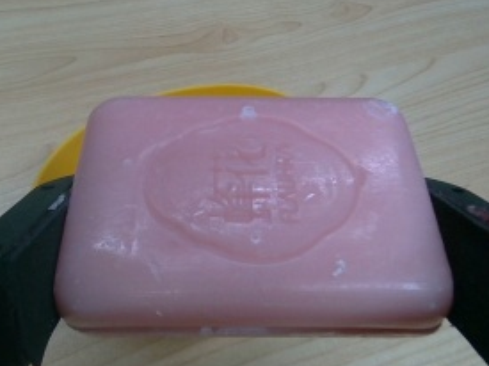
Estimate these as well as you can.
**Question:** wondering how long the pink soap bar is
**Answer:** 7.5 cm

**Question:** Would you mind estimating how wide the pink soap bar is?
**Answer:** 5.1 cm

